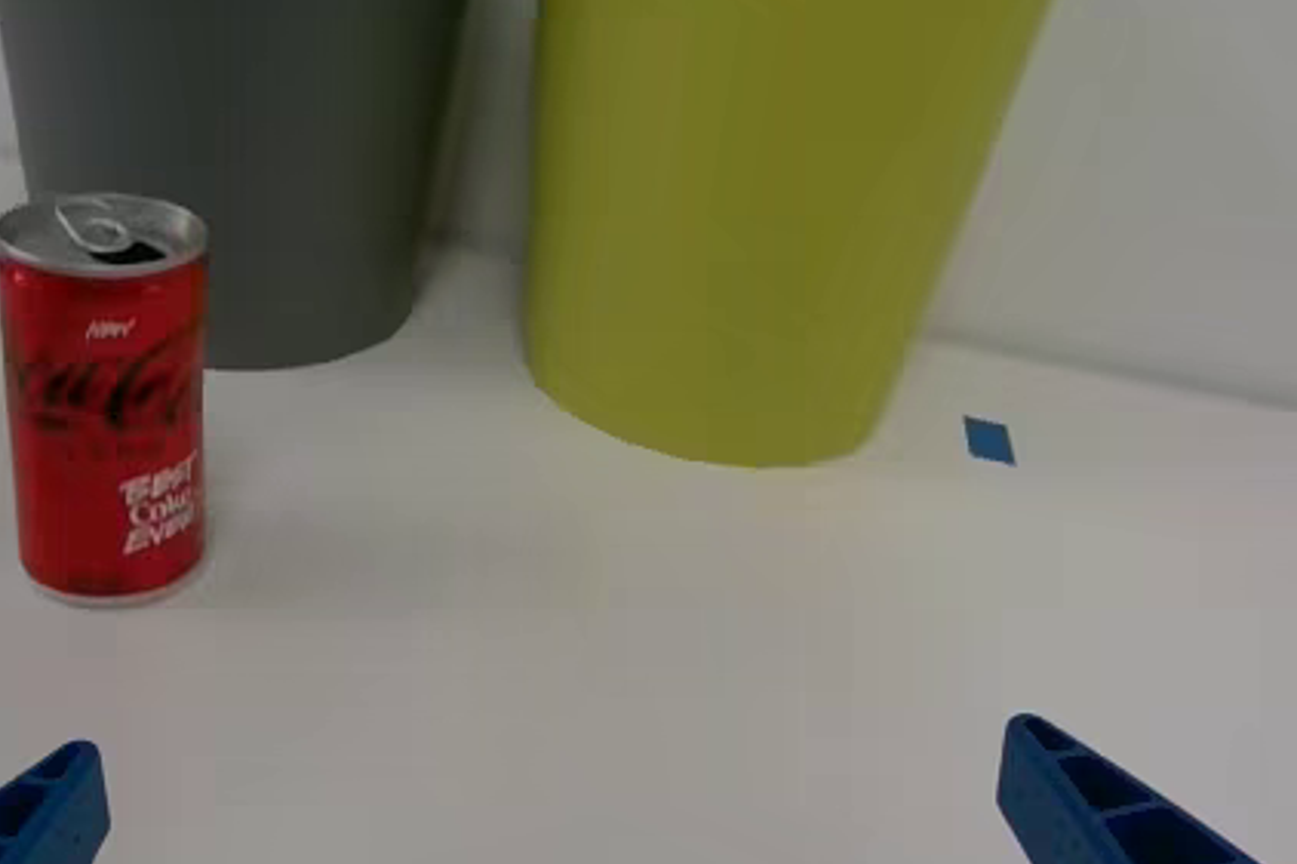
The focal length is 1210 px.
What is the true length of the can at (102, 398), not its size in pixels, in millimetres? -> Around 111 millimetres
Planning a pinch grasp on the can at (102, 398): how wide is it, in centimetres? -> Around 4.8 centimetres
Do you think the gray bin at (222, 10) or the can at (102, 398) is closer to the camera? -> The can
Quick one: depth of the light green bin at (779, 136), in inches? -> Around 15.6 inches
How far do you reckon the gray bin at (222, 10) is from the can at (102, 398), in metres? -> Around 0.162 metres
